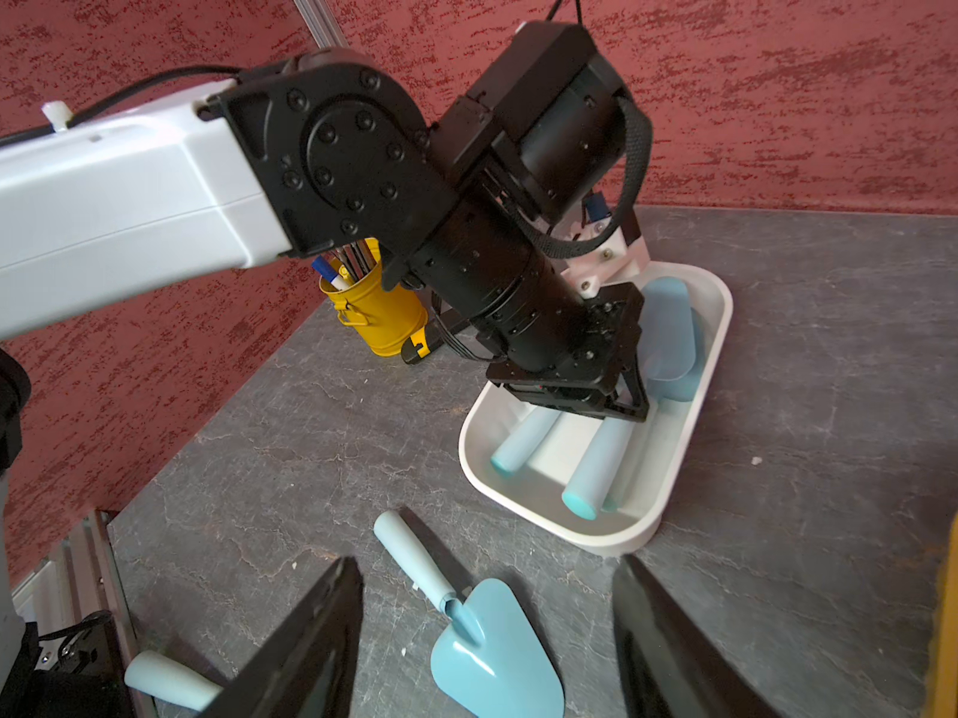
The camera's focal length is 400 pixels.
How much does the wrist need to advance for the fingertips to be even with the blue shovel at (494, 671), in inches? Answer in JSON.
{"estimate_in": 3.5}

